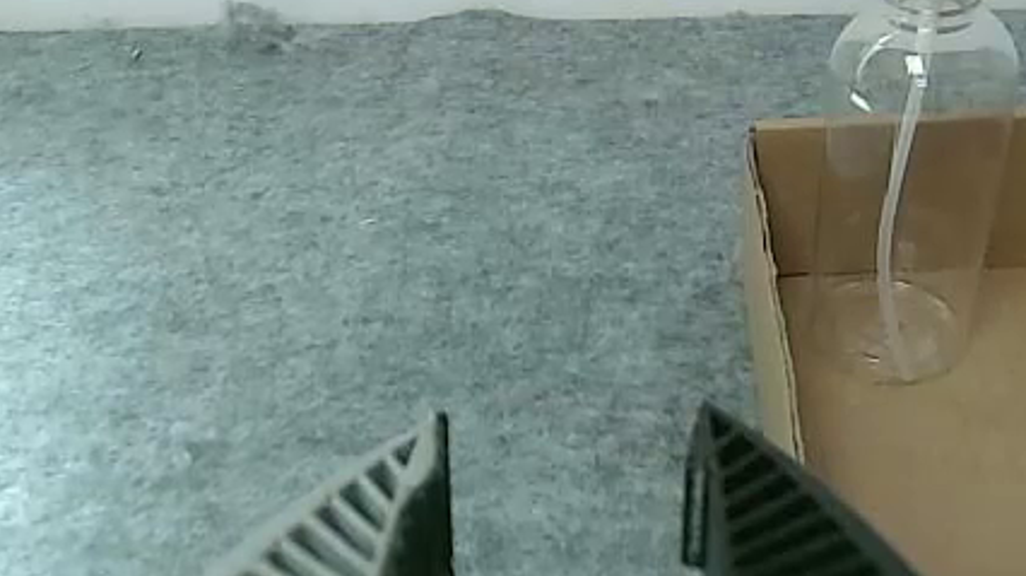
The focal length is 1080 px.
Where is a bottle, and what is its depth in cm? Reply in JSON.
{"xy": [921, 66], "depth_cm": 27.4}
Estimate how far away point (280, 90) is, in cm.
52.0
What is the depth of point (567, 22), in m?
0.56
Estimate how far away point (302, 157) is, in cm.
46.8
